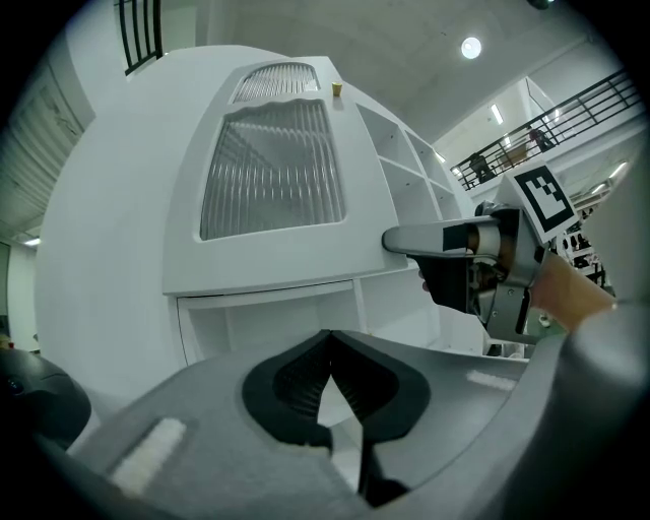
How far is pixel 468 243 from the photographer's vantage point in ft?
0.30

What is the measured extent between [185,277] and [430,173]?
3.339 ft

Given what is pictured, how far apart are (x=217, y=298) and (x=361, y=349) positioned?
0.19 metres

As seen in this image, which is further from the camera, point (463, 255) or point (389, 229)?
point (389, 229)

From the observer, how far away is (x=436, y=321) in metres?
0.70

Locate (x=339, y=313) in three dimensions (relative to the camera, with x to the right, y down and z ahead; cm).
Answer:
(2.9, 11.9, 31.2)

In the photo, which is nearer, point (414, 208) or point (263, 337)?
point (263, 337)

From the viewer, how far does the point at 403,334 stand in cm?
58.9

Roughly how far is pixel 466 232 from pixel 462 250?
0.01 meters

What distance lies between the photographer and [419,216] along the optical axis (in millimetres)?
517

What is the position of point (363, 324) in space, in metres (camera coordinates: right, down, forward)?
(0.064, 0.117, 0.249)

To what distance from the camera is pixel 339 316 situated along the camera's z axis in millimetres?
310

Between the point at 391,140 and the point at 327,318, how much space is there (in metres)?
0.79

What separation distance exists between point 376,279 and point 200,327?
0.56 metres

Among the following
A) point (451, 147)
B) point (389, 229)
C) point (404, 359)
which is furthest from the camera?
point (451, 147)

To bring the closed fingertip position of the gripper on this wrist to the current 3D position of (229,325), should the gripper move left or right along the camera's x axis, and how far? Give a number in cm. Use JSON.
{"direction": "left", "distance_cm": 26.2}

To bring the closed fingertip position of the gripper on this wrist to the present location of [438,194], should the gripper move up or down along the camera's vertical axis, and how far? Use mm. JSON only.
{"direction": "up", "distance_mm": 342}

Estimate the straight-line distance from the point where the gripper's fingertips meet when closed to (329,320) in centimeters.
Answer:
27.2

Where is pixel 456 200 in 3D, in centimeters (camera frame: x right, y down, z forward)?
(62.9, -27.4, 58.2)

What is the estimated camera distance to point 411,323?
621mm

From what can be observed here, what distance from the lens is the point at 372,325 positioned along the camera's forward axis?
0.53 meters

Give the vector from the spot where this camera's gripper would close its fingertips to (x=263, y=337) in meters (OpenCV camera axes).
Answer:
(-0.179, 0.168, 0.266)

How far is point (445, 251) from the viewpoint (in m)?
0.11

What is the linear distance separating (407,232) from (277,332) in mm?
410

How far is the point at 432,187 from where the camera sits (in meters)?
0.52

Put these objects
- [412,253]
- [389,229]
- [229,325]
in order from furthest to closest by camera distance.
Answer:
[229,325] > [389,229] > [412,253]

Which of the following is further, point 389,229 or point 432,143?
point 432,143
